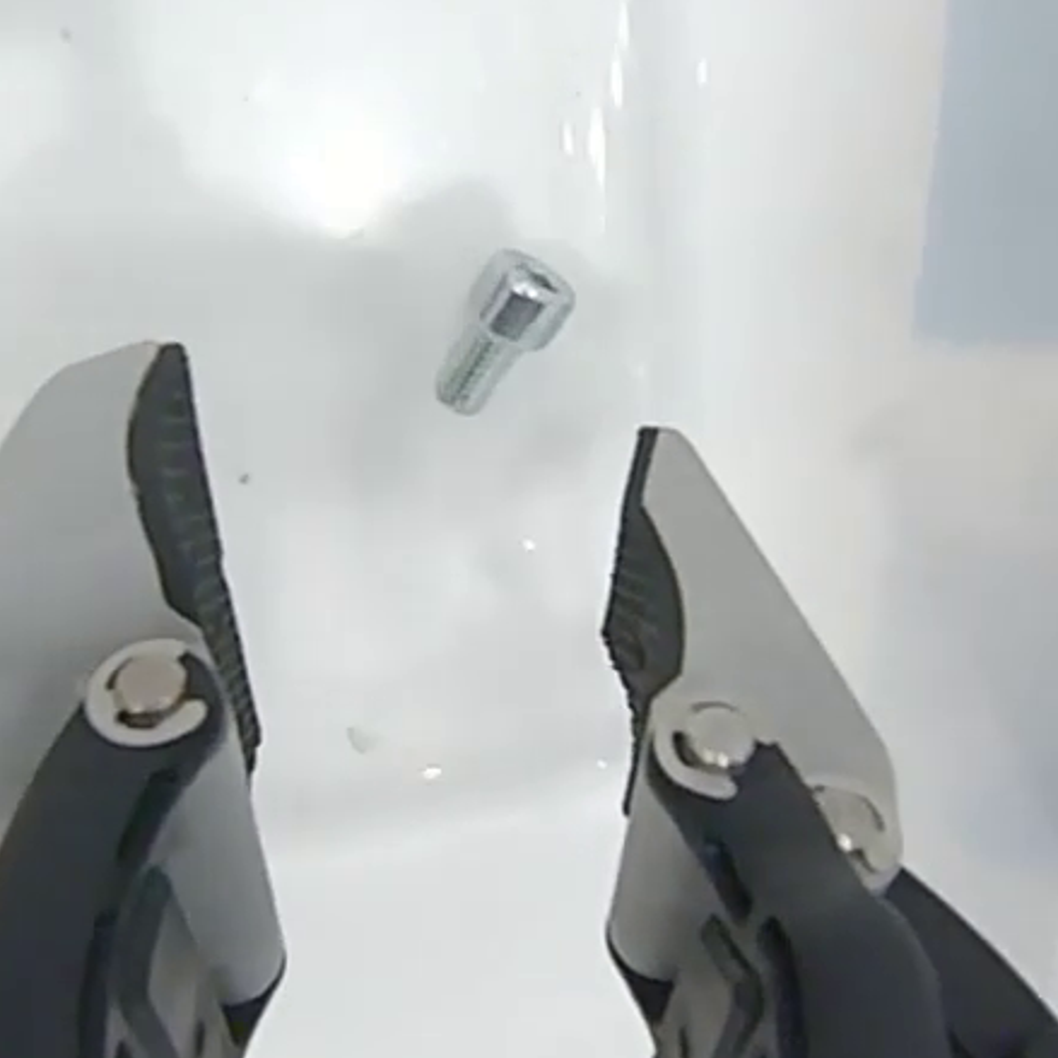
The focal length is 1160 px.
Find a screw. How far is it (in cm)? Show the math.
Position in the image: (516, 309)
Edges: (457, 410), (541, 264)
Apparent size = sqrt((541 - 457)^2 + (410 - 264)^2) = 168 px
Real size: about 2.3 cm
Depth = focal length * real size / apparent size = 1160 * 2.3 / 168 = 15.9 cm
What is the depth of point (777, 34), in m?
0.14
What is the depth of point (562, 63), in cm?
14.4
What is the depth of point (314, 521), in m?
0.17
